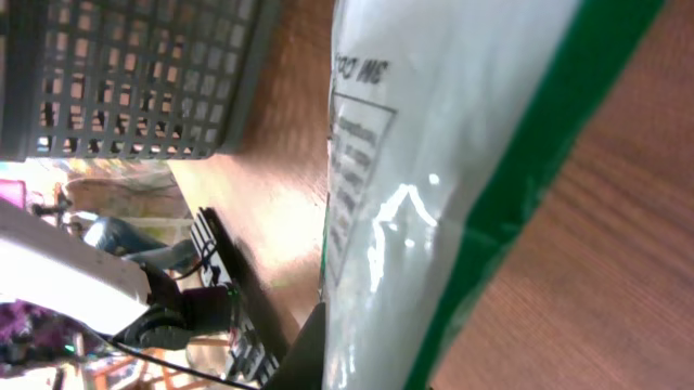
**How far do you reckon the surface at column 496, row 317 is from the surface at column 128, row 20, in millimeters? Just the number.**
464

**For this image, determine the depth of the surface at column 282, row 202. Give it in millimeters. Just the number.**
460

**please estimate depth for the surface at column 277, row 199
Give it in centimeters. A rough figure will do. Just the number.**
47

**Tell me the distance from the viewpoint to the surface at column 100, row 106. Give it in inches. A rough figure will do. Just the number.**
16

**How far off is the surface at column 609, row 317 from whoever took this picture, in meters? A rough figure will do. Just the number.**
0.21

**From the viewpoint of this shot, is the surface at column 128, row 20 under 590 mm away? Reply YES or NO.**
YES.

